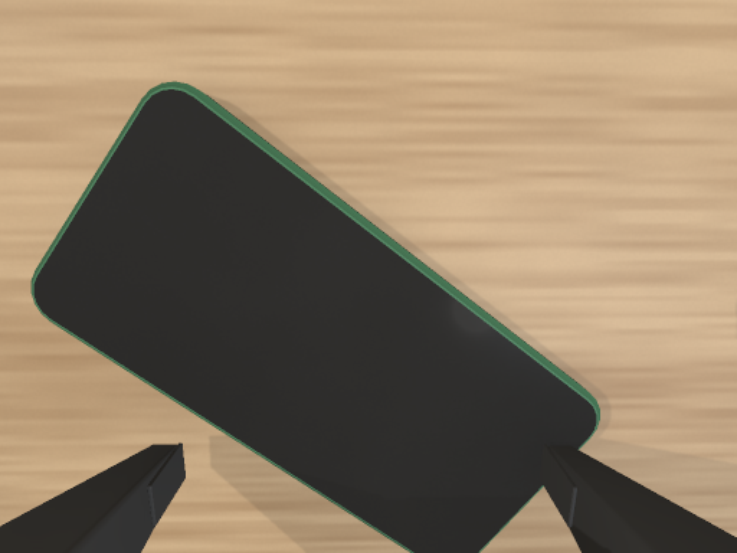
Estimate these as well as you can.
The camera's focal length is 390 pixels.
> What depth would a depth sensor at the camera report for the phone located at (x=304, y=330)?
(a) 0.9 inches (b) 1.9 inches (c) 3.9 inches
c
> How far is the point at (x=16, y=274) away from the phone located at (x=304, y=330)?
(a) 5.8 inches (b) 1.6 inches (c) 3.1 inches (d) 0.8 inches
c
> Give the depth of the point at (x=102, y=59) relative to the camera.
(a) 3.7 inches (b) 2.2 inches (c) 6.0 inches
a
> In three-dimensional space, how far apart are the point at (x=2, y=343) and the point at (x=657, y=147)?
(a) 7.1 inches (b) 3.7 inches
a
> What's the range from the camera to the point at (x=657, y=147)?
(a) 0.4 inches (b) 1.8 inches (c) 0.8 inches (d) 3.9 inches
d
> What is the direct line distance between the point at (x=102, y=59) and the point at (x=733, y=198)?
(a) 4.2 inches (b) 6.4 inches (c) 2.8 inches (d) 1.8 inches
b
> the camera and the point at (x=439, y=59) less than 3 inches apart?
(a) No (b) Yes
a
